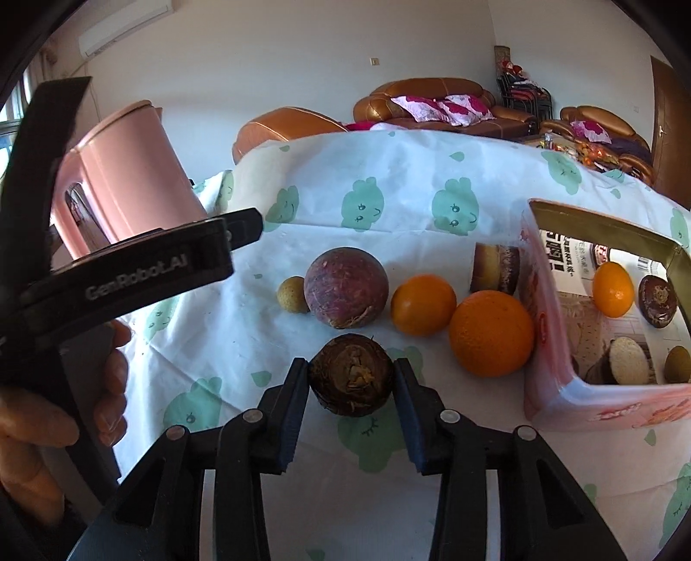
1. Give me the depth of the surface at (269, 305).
7.6 inches.
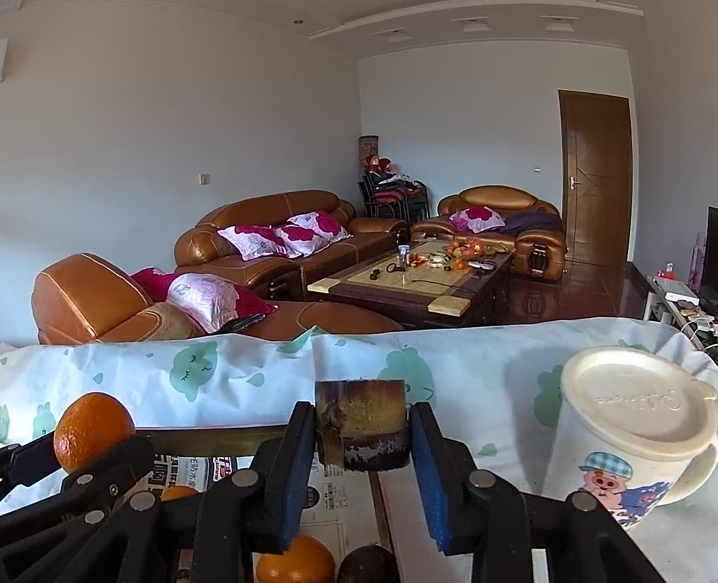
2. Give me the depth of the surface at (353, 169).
170.7 inches.
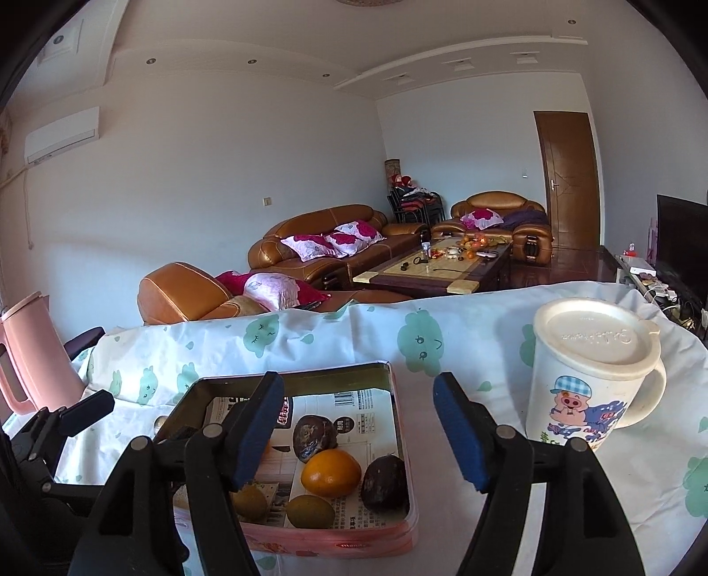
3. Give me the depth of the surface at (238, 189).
95.0 inches.
